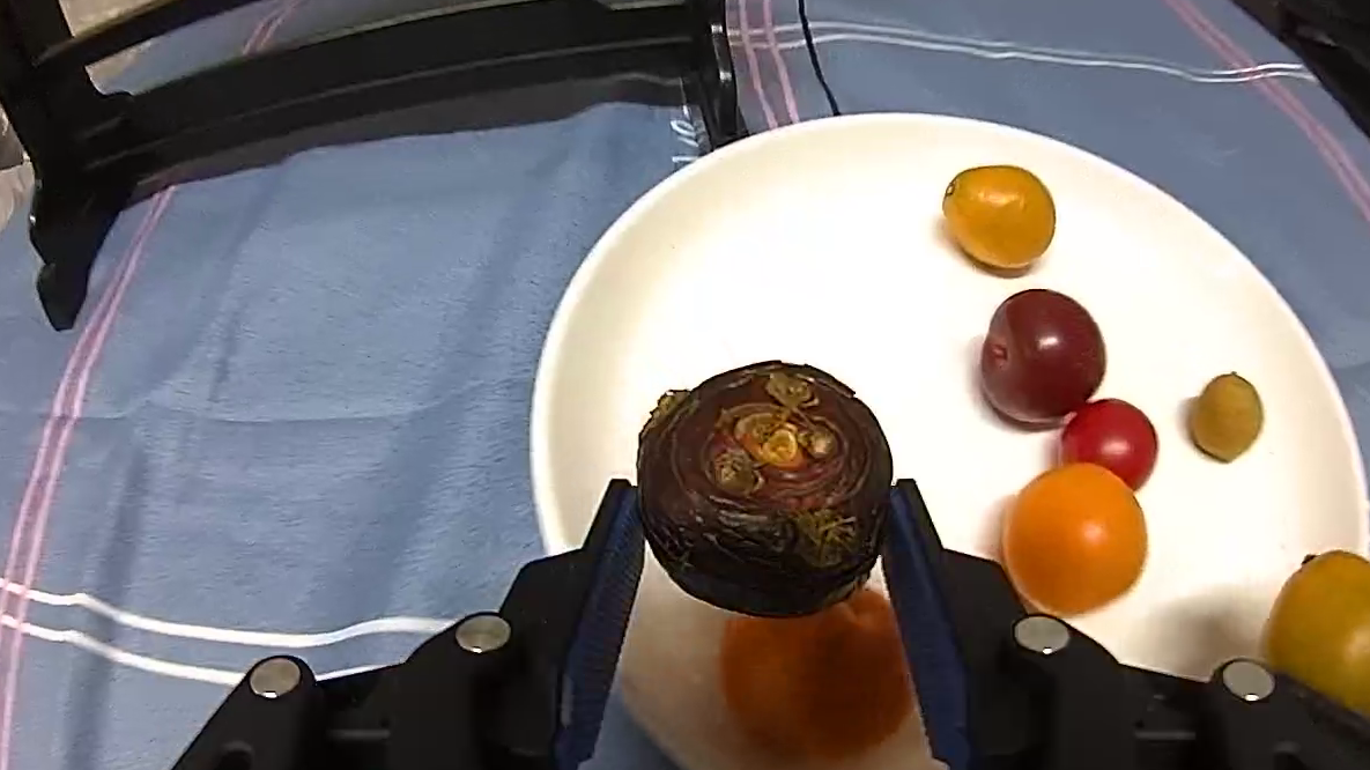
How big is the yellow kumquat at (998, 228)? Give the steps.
Real span: about 3.9 cm
Endpoints: (998, 164), (998, 274)
Span in pixels = 274 - 164 = 110 px
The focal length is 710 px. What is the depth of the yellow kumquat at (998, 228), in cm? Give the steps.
Distance from the camera = focal length * real span / span in pixels = 710 * 3.9 / 110 = 25.2 cm
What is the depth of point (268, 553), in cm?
16.9
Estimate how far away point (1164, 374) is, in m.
0.223
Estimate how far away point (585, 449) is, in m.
0.174
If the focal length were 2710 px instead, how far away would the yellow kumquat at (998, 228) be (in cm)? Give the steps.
Distance from the camera = focal length * real span / span in pixels = 2710 * 3.9 / 110 = 96.1 cm
